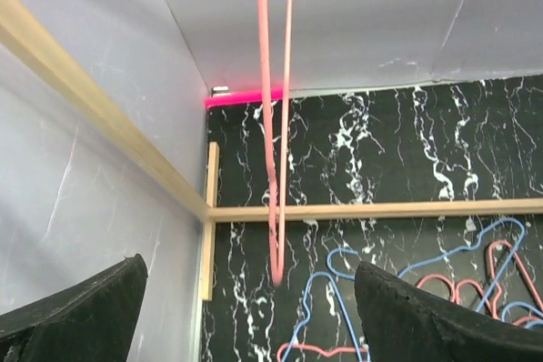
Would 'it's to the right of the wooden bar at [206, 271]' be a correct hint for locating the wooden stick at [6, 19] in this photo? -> no
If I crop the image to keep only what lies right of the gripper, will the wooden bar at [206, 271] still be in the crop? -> no
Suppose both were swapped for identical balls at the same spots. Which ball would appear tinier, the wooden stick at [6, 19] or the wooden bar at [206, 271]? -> the wooden bar
